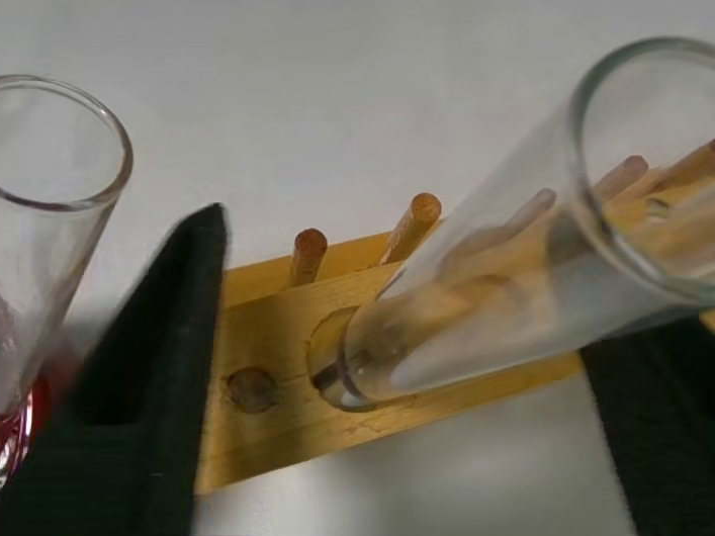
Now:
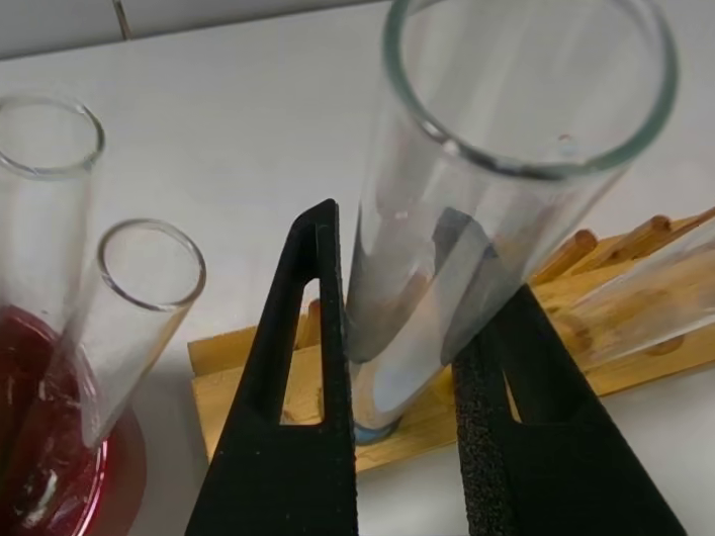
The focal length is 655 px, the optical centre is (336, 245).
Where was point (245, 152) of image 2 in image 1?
[222, 67]
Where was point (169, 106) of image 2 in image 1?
[133, 13]
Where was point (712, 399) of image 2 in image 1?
out of view
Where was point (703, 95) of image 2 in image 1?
out of view
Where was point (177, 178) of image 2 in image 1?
[142, 97]
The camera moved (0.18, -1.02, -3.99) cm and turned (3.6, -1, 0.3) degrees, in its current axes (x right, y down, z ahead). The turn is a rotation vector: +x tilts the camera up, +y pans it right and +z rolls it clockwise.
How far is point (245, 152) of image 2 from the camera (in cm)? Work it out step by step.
Match in image 1: (222, 67)
Lens distortion: small
Without the rotation = (222, 67) rotated by (-3.6, 1, -0.3) degrees = (235, 112)
Disparity in y = 112 - 152 = -40 px
Pixels from centre = 112 - 245 = -133 px
Depth = (focal length * move down - pixels from centre * move ahead) / disparity = (655 * (-1.02) - (-133) * (-3.99)) / (-40) = (-668.1 - 530.67) / (-40) = -1198.77 / (-40) = 30.0 cm
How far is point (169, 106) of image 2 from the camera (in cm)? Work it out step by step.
Match in image 1: (133, 13)
Lens distortion: small
Without the rotation = (133, 13) rotated by (-3.6, 1, -0.3) degrees = (148, 60)
Disparity in y = 60 - 106 = -46 px
Pixels from centre = 60 - 245 = -185 px
Depth = (focal length * move down - pixels from centre * move ahead) / disparity = (655 * (-1.02) - (-185) * (-3.99)) / (-46) = (-668.1 - 738.15) / (-46) = -1406.25 / (-46) = 30.6 cm
